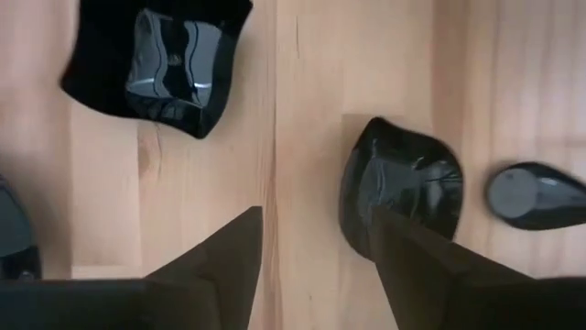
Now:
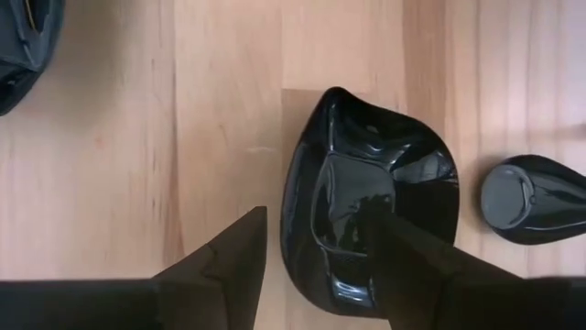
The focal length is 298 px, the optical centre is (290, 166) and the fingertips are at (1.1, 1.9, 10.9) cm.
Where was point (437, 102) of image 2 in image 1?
[457, 122]
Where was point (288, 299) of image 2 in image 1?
[340, 252]
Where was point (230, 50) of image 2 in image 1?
[309, 91]
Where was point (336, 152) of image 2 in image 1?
[376, 159]
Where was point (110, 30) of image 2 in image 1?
[238, 80]
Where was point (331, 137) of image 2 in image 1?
[374, 150]
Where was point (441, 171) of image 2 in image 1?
[444, 174]
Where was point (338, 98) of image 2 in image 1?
[379, 124]
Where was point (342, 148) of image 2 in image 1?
[382, 156]
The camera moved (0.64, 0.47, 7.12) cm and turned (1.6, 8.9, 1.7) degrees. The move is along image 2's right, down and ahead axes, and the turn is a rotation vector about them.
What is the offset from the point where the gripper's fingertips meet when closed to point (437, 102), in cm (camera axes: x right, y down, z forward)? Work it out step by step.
Match in image 1: (457, 122)
Lens distortion: small
With the camera's turn undone = (457, 122) rotated by (-1.6, -8.9, -1.7) degrees = (399, 129)
Shift in x = 399 - 437 = -38 px
Pixels from centre = 399 - 290 = 109 px
Depth = (focal length × move right - pixels from centre × move ahead) / shift = (298 × 0.64 - 109 × 7.12) / (-38) = (190.72 - 776.08) / (-38) = -585.36 / (-38) = 15.4 cm
Right of the camera = (x - centre x) × depth / focal length = (437 - 290) × 15.4 / 298 = 7.6 cm
Down from the camera = (y - centre y) × depth / focal length = (102 - 166) × 15.4 / 298 = -3.3 cm
Offset = (right, down, depth) - fingertips = (7.6, -3.3, 15.4) - (1.1, 1.9, 10.9) = (6.5, -5.2, 4.5) cm
Between the fingers? no
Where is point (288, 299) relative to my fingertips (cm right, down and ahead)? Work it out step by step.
Match in image 1: (340, 252)
Lens distortion: small
With the camera's turn undone = (340, 252) rotated by (-1.6, -8.9, -1.7) degrees = (296, 259)
Shift in y = 259 - 299 = -40 px
Pixels from centre = 259 - 166 = 93 px
Depth = (focal length × move down - pixels from centre × move ahead) / shift = (298 × 0.47 - 93 × 7.12) / (-40) = (140.06 - 662.16) / (-40) = -522.1 / (-40) = 13.1 cm
Right of the camera = (x - centre x) × depth / focal length = (288 - 290) × 13.1 / 298 = -0.1 cm
Down from the camera = (y - centre y) × depth / focal length = (299 - 166) × 13.1 / 298 = 5.8 cm
Offset = (right, down, depth) - fingertips = (-0.1, 5.8, 13.1) - (1.1, 1.9, 10.9) = (-1.2, 3.9, 2.2) cm
Between the fingers? no
